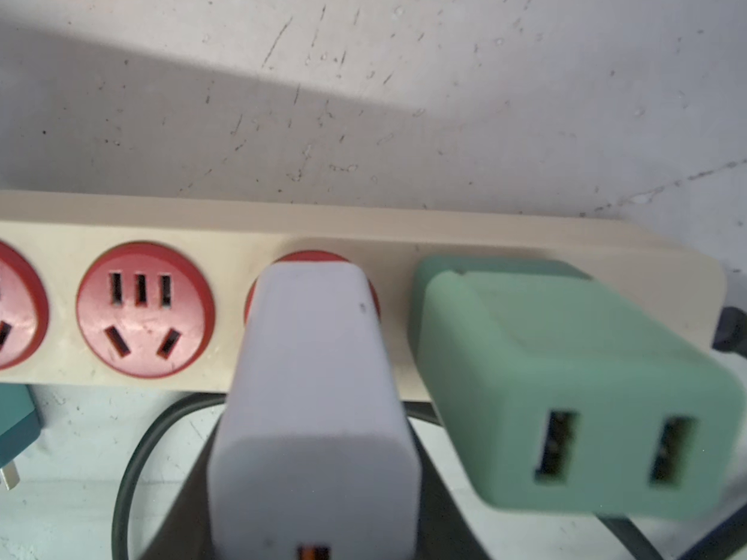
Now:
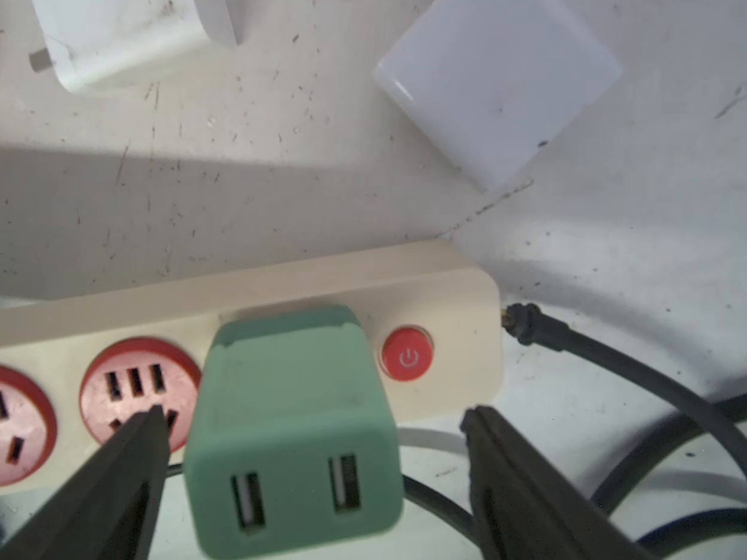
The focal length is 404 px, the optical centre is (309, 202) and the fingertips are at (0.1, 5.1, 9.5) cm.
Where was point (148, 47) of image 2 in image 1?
out of view
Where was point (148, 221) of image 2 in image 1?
[290, 115]
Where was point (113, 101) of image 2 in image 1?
out of view
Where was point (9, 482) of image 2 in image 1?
[153, 376]
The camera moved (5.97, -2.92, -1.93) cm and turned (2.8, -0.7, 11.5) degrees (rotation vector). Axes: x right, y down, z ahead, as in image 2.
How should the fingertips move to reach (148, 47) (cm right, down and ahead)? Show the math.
In image 1: out of view, so can't triangulate
Estimated depth ≈ 13.1 cm
Right of the camera ≈ -5.2 cm
Down from the camera ≈ -4.7 cm
Offset = (right, down, depth) − fingertips = (-5.2, -4.7, 13.1) − (0.1, 5.1, 9.5) = (-5.3, -9.8, 3.6) cm
Between the fingers? no
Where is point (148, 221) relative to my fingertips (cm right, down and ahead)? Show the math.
In image 1: (290, 115)
Lens distortion: small
Without the rotation = (290, 115) rotated by (-2.8, 0.7, -11.5) degrees = (280, 140)
Disparity in x = 280 − 148 = 132 px
Pixels from centre = 280 − 309 = -29 px
Depth = (focal length × move right − pixels from centre × move ahead) / disparity = (404 × 5.97 − (-29) × (-1.93)) / 132 = (2411.88 − 55.97) / 132 = 2355.91 / 132 = 17.8 cm
Right of the camera = (x − centre x) × depth / focal length = (148 − 309) × 17.8 / 404 = -7.1 cm
Down from the camera = (y − centre y) × depth / focal length = (221 − 202) × 17.8 / 404 = 0.8 cm
Offset = (right, down, depth) − fingertips = (-7.1, 0.8, 17.8) − (0.1, 5.1, 9.5) = (-7.2, -4.3, 8.3) cm
Between the fingers? no
